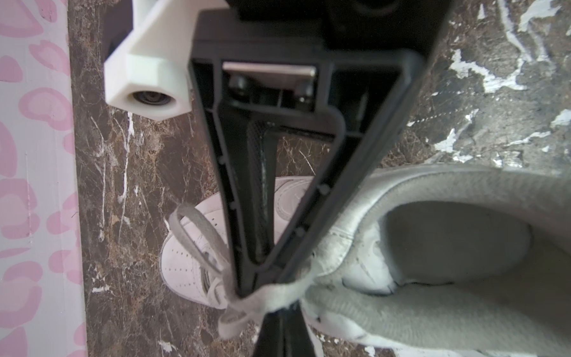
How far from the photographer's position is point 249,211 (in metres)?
0.077

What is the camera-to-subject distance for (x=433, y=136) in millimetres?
170

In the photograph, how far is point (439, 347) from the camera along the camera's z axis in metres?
0.085

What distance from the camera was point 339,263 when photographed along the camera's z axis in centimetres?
9.4

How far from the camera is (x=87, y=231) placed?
30.8 centimetres

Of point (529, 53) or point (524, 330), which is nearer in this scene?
point (524, 330)

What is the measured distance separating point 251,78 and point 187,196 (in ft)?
0.717

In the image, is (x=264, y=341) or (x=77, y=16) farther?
(x=77, y=16)

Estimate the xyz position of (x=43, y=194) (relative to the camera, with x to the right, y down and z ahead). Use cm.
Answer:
(-35.5, 2.2, 30.8)

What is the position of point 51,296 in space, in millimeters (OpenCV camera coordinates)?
(-344, 162, 309)

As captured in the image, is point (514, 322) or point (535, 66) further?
point (535, 66)

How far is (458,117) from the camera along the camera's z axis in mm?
164

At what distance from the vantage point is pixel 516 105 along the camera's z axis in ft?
0.504

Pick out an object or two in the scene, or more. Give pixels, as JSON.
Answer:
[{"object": "laces", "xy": [275, 298]}]

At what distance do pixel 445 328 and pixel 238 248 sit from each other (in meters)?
0.086

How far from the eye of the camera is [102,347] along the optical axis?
0.300m

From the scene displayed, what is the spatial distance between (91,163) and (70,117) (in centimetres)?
10.9

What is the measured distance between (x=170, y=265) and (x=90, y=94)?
28.1cm
